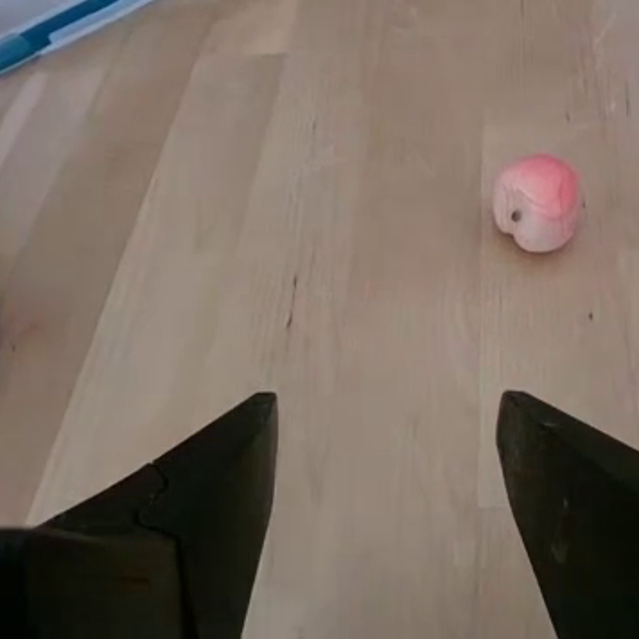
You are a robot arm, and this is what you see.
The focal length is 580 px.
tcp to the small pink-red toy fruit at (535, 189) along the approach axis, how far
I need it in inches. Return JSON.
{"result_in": 3.8}

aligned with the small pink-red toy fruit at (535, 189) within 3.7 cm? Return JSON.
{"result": false}

